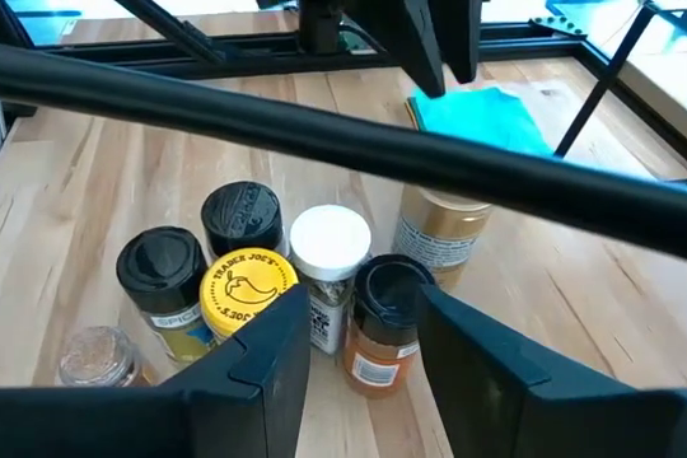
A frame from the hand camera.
Is the white-lidded jar @ (x=331, y=242) within 1.4 cm of the gripper's line of approach?
A: Yes
B: No
B: No
Is the yellow-lidded jar @ (x=248, y=290) located at the right of the gripper, in this picture?
A: No
B: Yes
A: No
How far in the gripper's pointing direction does the teal cloth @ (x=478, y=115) lie beyond the fingertips?
A: 38 cm
B: 24 cm
A: 38 cm
Left/right offset of the teal cloth with respect to the end effector?
A: right: 16 cm
B: left: 16 cm
A: right: 16 cm
Determine, in the wrist camera frame, whether the TCP must shift up or down to point straight at the teal cloth.
A: down
B: up
B: up
Along the direction of approach, how far does the yellow-lidded jar @ (x=248, y=290) lie ahead of the tips?
A: 17 cm
B: 8 cm
C: 70 cm
D: 34 cm
B: 8 cm
Determine if the end effector, advanced 8 cm along its pointing direction, would still be short of the white-lidded jar @ (x=331, y=242).
A: Yes
B: No
A: Yes
